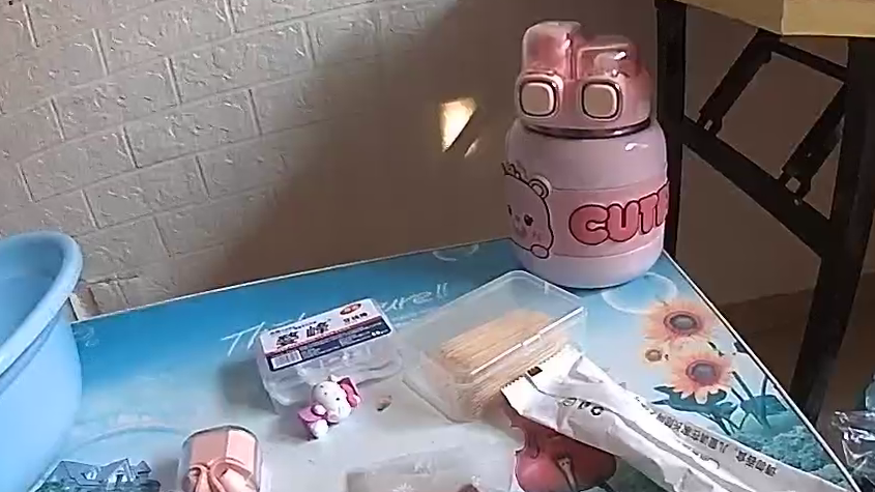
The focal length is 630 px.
The estimated width of the pink bear bottle at (585,171) is 9.7cm.
End to end, the pink bear bottle at (585,171) spans about 16.2cm.
From the lens, the pink bear bottle at (585,171) is about 35.5cm away.
